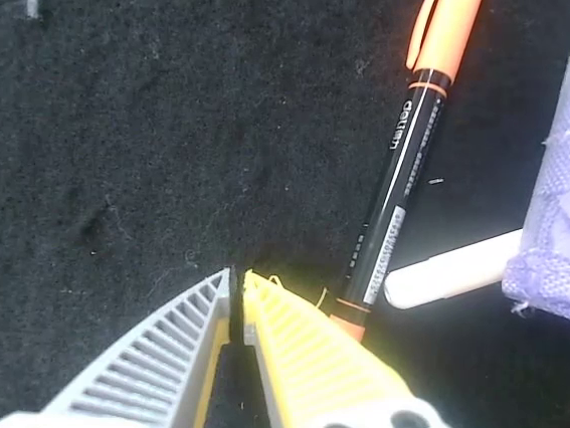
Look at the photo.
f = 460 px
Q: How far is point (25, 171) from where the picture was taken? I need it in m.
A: 0.140m.
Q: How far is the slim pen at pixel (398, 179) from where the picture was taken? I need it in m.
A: 0.136m.
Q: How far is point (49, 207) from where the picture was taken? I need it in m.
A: 0.140m.
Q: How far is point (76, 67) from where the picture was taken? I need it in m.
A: 0.142m.
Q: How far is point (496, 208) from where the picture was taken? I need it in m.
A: 0.143m.
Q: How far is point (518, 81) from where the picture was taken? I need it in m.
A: 0.146m.
